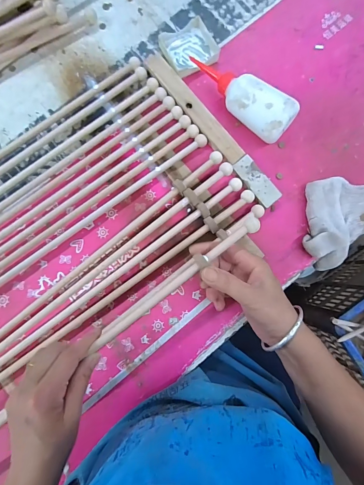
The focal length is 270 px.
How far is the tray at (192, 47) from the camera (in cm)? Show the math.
Endpoints: (165, 58), (212, 36)
Actual size ≈ 8.3 cm
Size in the image = √((212 − 165)² + (58 − 36)²) = 52 px
Depth = focal length × actual size ÷ size in the image = 270 × 8.3 ÷ 52 = 43.1 cm
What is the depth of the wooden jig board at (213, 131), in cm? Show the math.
Endpoints: (149, 56), (274, 202)
Actual size ≈ 29.3 cm
Size in the image = √((274 − 149)² + (202 − 56)²) = 192 px
Depth = focal length × actual size ÷ size in the image = 270 × 29.3 ÷ 192 = 41.2 cm
